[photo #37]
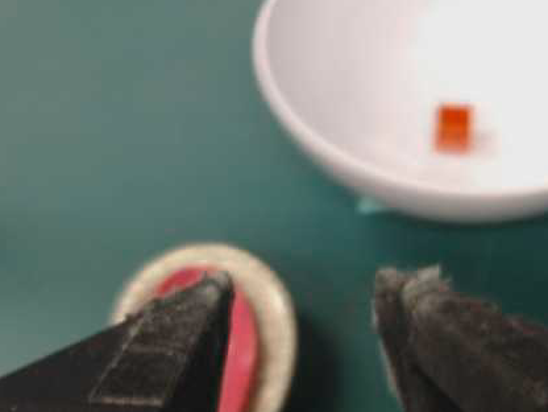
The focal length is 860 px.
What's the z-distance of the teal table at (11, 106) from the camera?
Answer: 404 millimetres
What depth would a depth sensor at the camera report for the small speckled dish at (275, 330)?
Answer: 291 millimetres
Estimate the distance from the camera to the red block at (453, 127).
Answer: 347 millimetres
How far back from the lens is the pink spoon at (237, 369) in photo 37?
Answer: 288 millimetres
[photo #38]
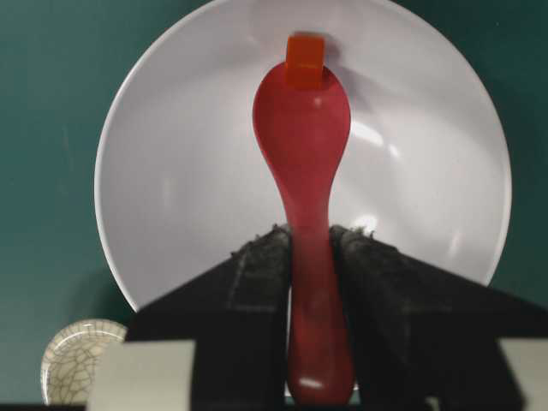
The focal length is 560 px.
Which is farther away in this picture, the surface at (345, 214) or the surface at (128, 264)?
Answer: the surface at (345, 214)
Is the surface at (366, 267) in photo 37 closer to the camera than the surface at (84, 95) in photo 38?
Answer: no
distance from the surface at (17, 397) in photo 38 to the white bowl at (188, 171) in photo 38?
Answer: 166 millimetres
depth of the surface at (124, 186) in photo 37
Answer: 368 millimetres
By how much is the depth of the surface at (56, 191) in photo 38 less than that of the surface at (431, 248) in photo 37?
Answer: 54 millimetres
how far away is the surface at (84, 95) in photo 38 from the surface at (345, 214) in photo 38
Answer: 140 millimetres
